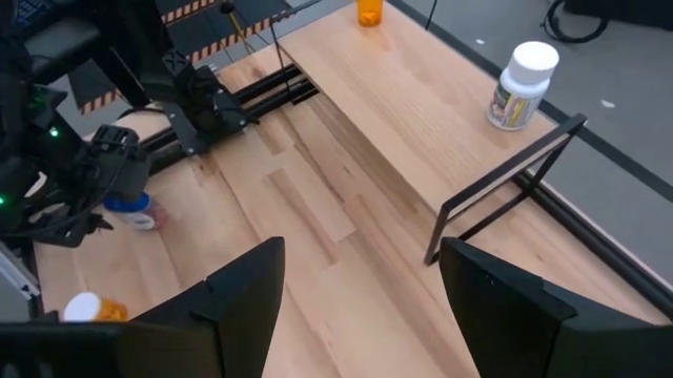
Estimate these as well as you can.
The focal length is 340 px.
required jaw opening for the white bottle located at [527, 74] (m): 0.050
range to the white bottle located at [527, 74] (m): 0.351
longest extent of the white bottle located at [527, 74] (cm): 10.1
